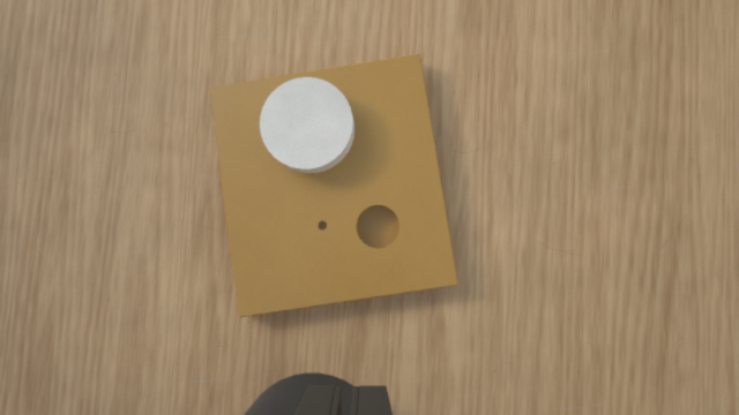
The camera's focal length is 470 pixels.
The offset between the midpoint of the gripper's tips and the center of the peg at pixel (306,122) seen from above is 4.6 inches.
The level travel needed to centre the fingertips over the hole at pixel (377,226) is 2.4 inches.
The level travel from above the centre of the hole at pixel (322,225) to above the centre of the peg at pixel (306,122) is 2.1 inches.
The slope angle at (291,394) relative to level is 90°.
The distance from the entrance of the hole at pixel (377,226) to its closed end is 0.4 inches.
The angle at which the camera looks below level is 85°.
